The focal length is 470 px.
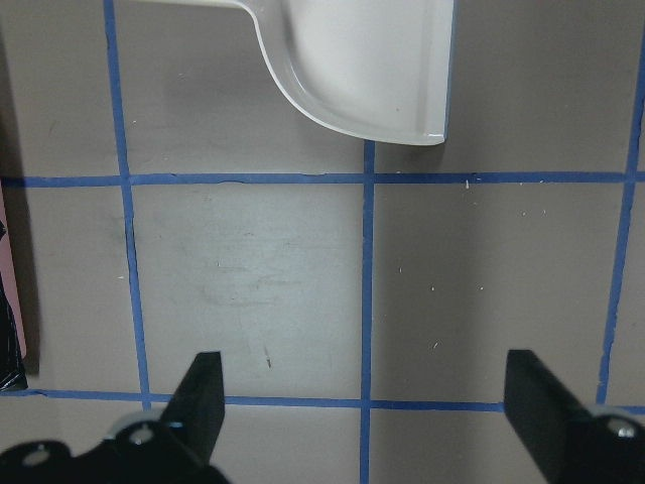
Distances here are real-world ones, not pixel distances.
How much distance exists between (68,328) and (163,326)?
0.105m

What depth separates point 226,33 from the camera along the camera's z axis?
426 mm

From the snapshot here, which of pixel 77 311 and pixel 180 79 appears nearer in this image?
pixel 180 79

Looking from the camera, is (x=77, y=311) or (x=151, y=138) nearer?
(x=151, y=138)

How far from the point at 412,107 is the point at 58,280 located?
396 mm

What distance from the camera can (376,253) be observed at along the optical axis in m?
0.461

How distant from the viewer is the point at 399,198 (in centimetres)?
44.8

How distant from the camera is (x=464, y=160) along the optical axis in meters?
0.436

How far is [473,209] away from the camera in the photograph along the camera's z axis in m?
0.446

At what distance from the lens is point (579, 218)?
0.441 m

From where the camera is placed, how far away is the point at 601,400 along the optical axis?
1.575 feet

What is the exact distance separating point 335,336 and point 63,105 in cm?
34.6

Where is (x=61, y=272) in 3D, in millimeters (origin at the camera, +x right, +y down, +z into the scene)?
(-278, 33, 487)

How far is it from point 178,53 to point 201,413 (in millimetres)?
400

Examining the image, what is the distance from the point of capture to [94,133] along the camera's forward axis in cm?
45.3

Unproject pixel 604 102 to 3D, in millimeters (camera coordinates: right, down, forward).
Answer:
(242, -123, 416)

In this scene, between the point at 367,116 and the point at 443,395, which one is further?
the point at 443,395

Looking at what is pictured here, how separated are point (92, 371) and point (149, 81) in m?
0.312

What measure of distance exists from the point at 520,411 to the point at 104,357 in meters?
0.483

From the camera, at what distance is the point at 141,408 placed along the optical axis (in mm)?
516

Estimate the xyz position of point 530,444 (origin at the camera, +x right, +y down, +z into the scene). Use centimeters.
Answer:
(5.2, 5.2, 12.1)
